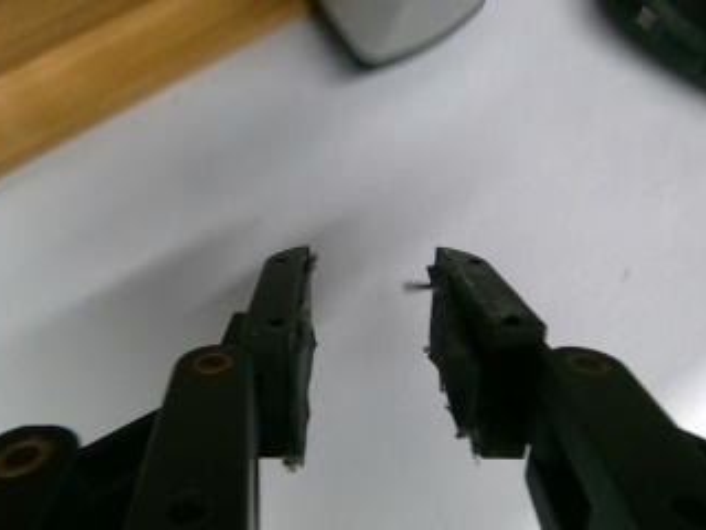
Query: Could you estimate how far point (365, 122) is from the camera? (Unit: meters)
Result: About 0.16m from the camera.
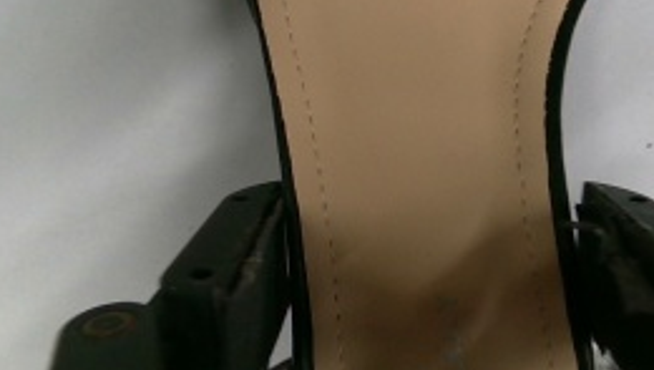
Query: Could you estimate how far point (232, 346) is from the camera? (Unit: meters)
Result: About 0.07m from the camera.
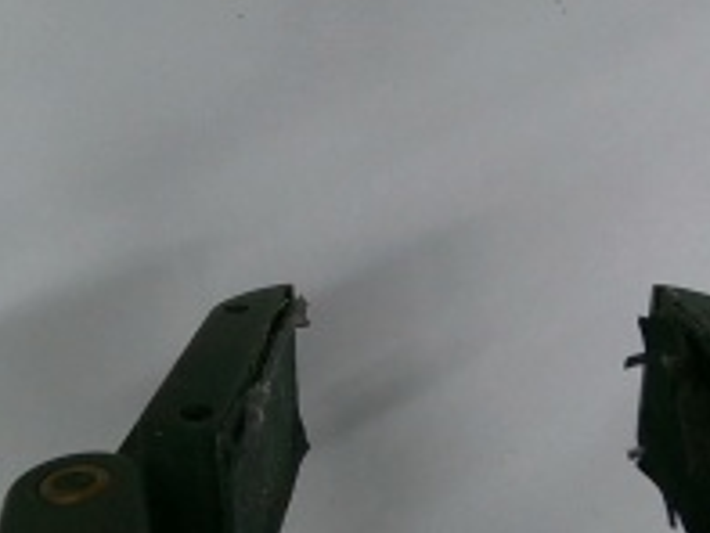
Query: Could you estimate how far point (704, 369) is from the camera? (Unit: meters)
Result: About 0.09m from the camera.
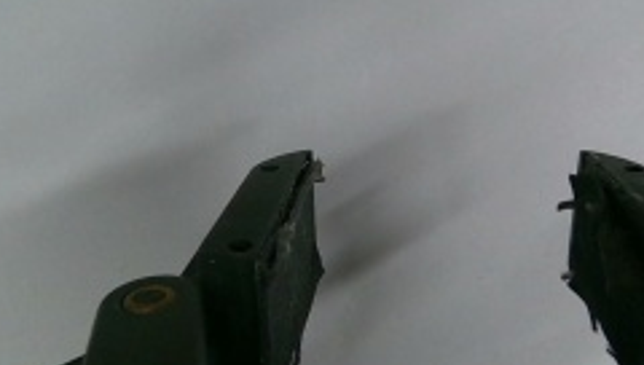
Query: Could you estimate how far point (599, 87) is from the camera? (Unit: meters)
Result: About 0.15m from the camera.
